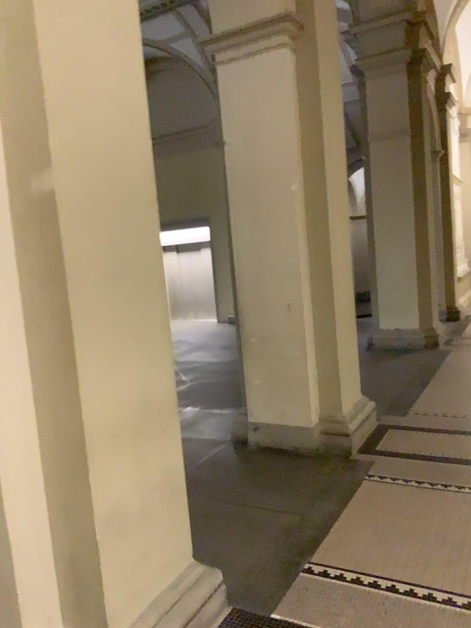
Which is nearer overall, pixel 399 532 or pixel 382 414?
pixel 399 532

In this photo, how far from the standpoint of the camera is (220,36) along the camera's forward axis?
3.93 metres

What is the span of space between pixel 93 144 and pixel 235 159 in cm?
234

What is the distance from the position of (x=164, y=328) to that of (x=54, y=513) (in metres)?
0.79

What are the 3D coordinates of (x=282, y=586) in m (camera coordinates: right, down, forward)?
(0.21, 1.27, 2.45)

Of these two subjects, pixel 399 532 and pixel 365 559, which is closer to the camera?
pixel 365 559

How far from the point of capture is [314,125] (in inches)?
154

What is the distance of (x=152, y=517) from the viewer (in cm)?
206

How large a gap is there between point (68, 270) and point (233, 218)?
2547 mm

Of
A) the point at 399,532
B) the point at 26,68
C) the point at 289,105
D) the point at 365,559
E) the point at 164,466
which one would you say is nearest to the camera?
the point at 26,68

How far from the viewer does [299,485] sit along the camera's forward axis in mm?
3541

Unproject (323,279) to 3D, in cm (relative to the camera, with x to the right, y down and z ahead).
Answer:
(69, -26, 417)

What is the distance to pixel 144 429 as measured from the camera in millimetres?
2041

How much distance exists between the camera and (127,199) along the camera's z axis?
199 centimetres

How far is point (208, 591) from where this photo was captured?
88.9 inches

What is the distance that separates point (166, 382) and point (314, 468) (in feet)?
6.69

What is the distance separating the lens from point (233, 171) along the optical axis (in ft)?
13.4

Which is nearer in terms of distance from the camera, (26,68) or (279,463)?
(26,68)

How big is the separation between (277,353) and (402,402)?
61.7 inches

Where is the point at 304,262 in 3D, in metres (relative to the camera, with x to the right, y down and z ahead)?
(0.51, -0.38, 3.99)

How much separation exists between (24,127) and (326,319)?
9.69ft

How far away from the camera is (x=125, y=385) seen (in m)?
1.95

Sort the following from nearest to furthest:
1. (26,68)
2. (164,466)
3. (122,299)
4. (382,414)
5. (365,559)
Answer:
(26,68)
(122,299)
(164,466)
(365,559)
(382,414)
